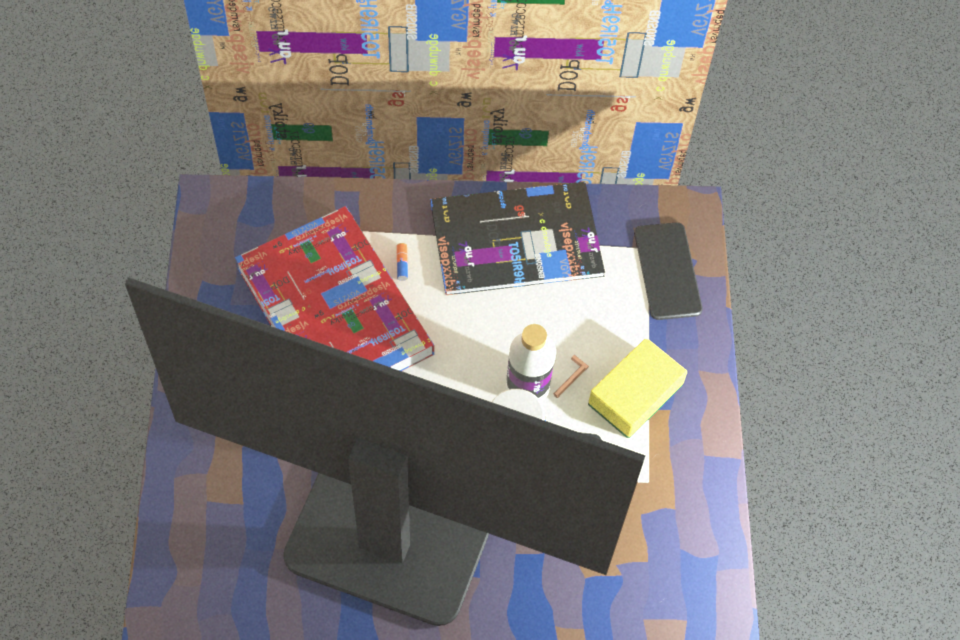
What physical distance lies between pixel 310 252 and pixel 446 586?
18.76 inches

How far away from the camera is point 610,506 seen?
1432 mm

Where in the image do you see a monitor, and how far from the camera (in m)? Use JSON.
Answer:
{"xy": [388, 458], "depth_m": 1.501}

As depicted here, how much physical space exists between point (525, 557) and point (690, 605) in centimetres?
20.2

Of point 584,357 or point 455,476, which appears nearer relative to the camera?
point 455,476

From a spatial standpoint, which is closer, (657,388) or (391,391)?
(391,391)

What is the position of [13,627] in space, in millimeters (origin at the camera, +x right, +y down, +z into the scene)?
(-767, 506, 2416)

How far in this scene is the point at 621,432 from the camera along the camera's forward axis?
1.824 m

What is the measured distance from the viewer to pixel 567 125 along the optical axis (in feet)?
7.579

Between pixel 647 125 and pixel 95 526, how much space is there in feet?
3.759

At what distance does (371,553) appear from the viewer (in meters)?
1.734

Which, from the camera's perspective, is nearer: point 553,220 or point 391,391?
point 391,391

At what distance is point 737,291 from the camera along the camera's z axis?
2.760 meters

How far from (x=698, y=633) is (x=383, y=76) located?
96.6 cm

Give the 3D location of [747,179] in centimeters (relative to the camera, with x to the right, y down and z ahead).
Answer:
(52.4, -27.5, 288.0)

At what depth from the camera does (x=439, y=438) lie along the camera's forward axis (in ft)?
4.722

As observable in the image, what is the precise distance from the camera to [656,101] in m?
2.253

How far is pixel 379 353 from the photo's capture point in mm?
1839
